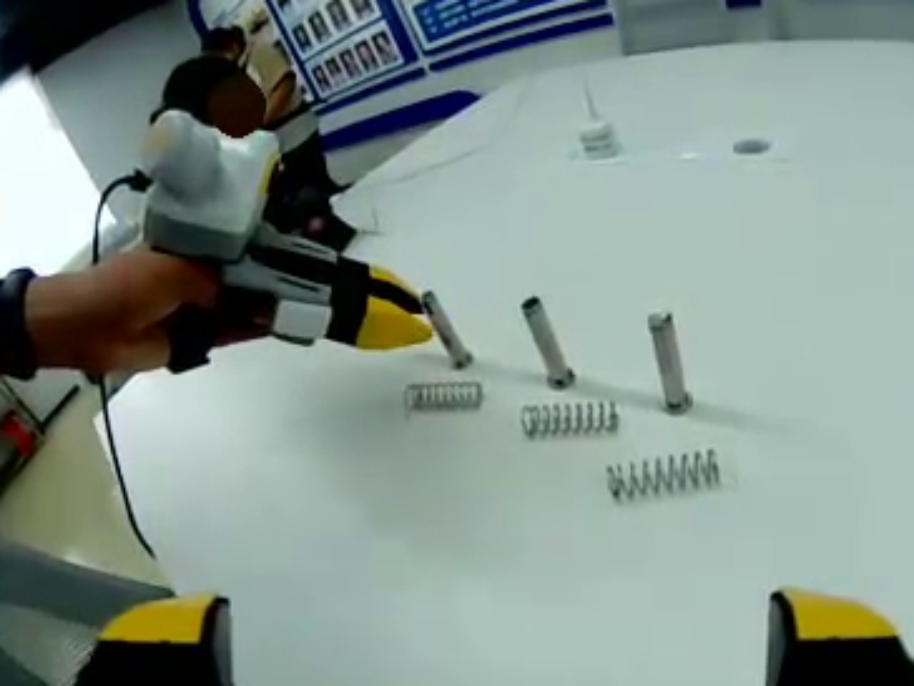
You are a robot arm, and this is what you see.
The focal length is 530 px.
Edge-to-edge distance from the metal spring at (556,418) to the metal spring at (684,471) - 3 cm
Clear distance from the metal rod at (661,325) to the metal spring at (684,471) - 3 cm
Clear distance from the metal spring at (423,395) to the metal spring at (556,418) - 4 cm
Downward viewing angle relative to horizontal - 32°
